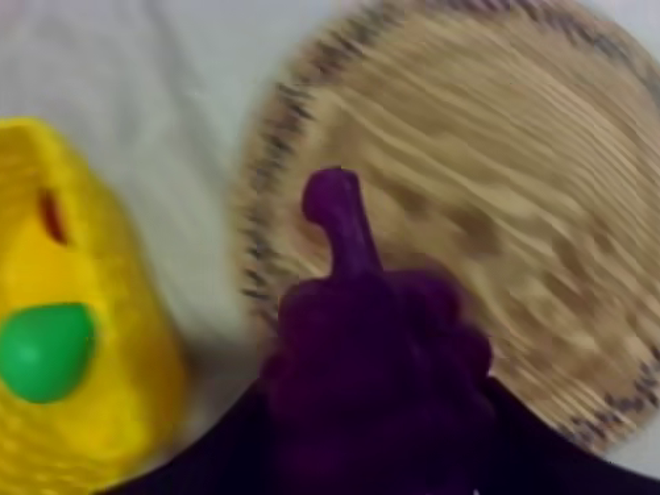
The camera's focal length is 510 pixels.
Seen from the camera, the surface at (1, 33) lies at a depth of 40 cm.
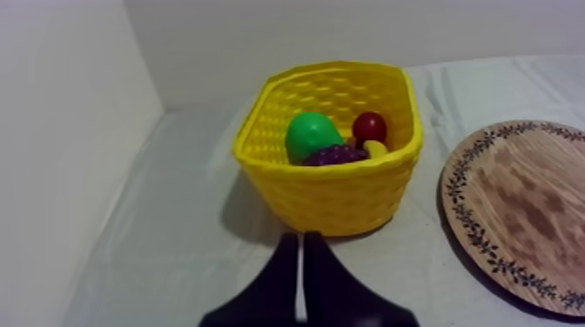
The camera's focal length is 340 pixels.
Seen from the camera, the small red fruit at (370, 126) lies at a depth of 45 cm.
